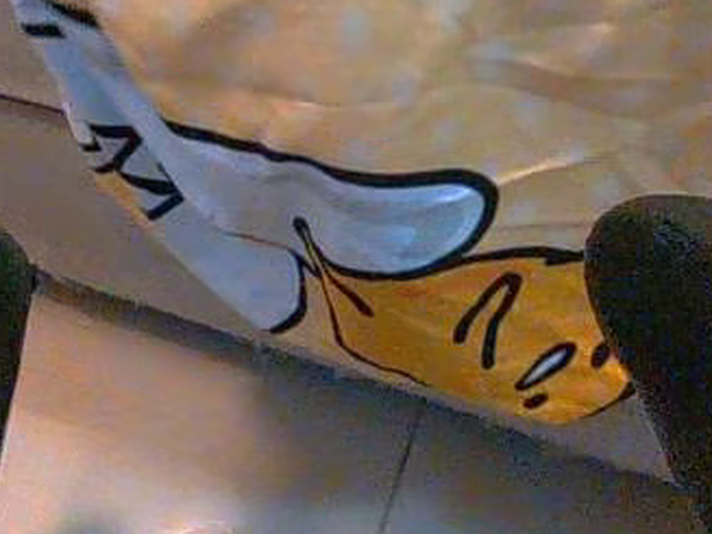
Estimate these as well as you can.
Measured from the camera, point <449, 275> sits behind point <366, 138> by 5.1 cm.
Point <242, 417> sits 67.9 cm from the camera.
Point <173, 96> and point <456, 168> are 9.9 cm apart.
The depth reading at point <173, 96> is 29.4 cm.
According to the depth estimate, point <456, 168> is 29.6 cm from the camera.
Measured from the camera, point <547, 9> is 25.9 cm away.
